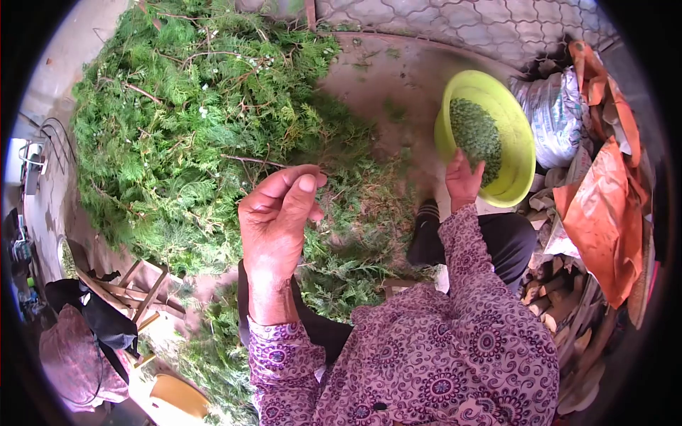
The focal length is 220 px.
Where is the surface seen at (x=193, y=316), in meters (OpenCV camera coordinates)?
(-0.572, 0.422, 0.663)

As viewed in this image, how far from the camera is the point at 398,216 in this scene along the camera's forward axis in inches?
27.74

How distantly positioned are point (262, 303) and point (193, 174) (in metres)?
0.515

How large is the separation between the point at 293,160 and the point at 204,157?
0.265 metres

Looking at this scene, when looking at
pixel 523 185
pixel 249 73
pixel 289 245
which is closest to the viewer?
pixel 289 245

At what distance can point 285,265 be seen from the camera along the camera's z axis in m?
0.177

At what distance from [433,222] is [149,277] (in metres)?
1.136

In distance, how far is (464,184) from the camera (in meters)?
0.428

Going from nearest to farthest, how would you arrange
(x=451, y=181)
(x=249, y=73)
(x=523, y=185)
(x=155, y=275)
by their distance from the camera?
(x=451, y=181) < (x=249, y=73) < (x=523, y=185) < (x=155, y=275)

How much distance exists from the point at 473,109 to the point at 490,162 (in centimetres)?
21.7

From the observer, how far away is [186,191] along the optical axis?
489 millimetres

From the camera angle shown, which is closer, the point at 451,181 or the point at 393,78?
the point at 451,181

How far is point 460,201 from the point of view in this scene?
1.398 ft

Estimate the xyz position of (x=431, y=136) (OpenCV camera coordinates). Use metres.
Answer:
(0.337, -0.269, 0.692)

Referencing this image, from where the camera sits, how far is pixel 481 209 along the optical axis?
741mm

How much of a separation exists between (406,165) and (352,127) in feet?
0.708

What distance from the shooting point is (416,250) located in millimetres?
653

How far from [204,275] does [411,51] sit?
3.876 feet

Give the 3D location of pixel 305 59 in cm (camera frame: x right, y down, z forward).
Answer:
(-10.5, -51.3, 59.8)

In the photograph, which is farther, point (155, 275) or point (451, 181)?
point (155, 275)

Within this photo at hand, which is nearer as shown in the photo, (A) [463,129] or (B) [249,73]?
(B) [249,73]

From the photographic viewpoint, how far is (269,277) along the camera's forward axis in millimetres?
178

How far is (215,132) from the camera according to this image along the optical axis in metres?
0.497
